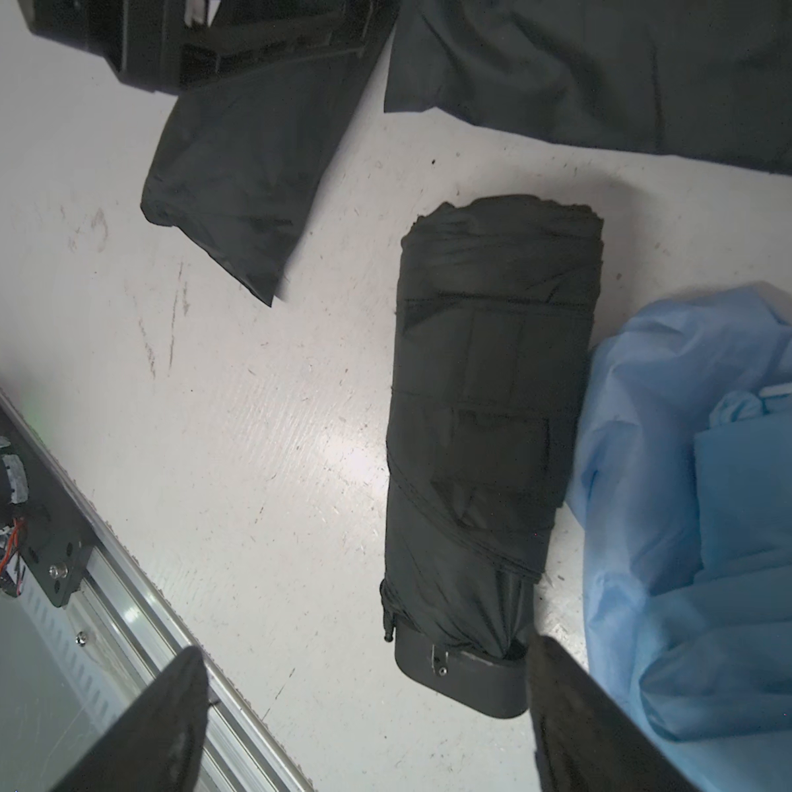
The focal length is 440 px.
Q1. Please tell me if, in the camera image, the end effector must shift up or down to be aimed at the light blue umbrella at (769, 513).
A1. up

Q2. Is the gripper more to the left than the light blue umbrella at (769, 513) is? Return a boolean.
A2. true

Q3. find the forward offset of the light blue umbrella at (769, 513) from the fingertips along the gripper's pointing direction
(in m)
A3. 0.02

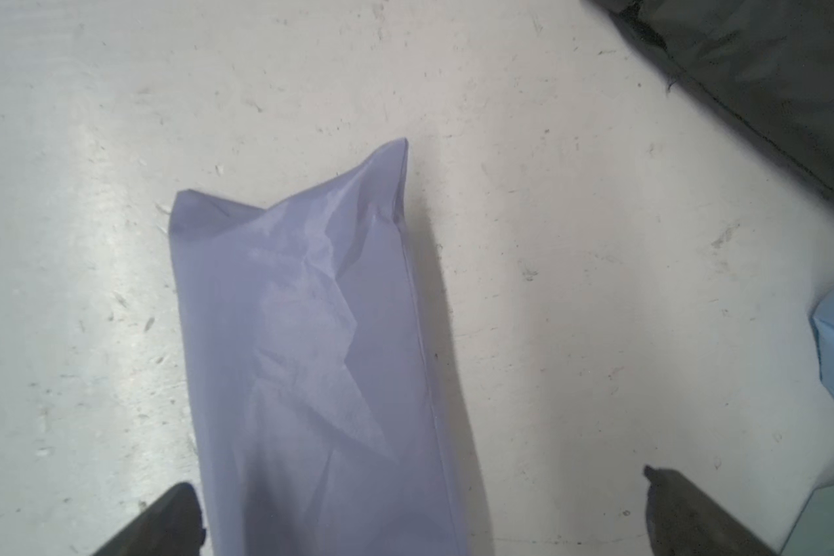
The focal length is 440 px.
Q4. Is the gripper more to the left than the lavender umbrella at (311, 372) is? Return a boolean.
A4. false

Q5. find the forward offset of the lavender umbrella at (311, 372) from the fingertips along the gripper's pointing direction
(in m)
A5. 0.03

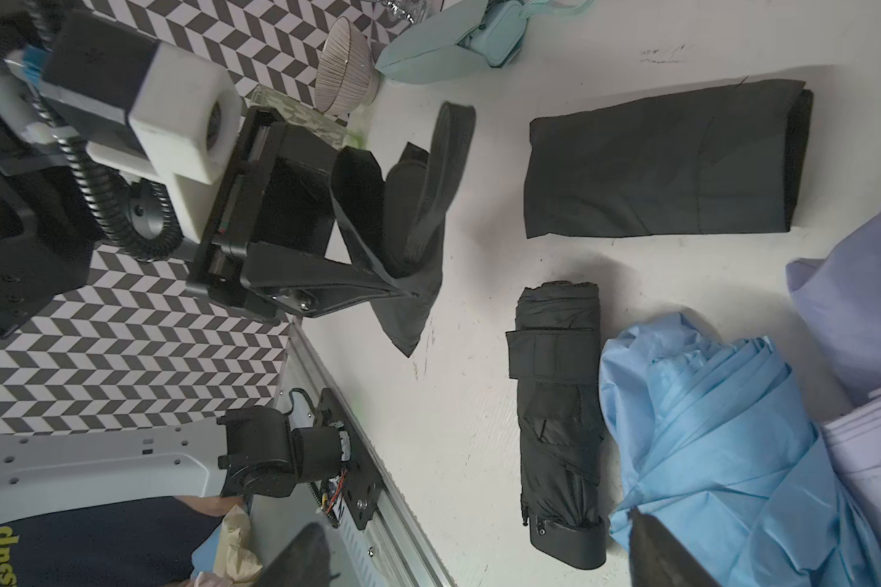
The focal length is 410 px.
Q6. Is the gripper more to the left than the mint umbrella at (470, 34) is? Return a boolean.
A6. true

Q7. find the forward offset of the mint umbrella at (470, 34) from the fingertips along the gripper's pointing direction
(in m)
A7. 0.36

